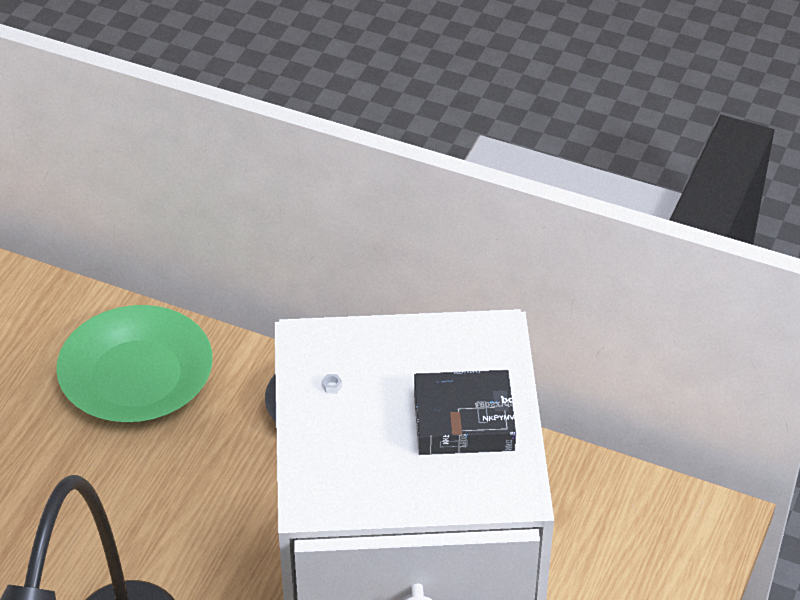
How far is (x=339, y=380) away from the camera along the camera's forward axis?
1730 millimetres

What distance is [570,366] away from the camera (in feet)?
7.228

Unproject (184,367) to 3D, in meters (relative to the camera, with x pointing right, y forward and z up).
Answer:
(-0.251, 2.280, -0.079)

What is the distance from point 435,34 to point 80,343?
6.687 feet

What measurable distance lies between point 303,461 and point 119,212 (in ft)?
2.479

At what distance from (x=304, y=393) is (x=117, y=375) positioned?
59.6 cm

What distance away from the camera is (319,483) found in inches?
65.45

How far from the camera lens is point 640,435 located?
223.6cm

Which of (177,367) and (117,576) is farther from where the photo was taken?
(177,367)

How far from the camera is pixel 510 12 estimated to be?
13.882ft

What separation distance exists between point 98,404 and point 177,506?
0.170 m

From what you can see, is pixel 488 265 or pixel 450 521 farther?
pixel 488 265

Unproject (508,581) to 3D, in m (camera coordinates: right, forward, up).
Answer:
(0.093, 1.676, -0.241)

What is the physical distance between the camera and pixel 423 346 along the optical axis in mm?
1769

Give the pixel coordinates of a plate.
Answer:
[134,363]

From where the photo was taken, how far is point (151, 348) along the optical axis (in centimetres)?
230.3

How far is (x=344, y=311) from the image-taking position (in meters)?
2.301

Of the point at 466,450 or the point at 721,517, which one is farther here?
the point at 721,517
